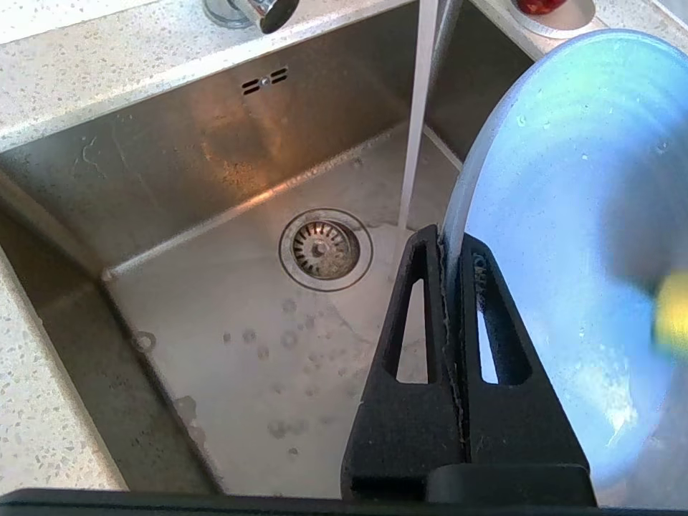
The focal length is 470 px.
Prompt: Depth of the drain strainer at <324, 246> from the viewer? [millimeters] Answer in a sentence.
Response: The drain strainer at <324, 246> sits 614 mm from the camera.

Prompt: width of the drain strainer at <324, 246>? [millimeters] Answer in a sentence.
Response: The drain strainer at <324, 246> is roughly 121 mm across.

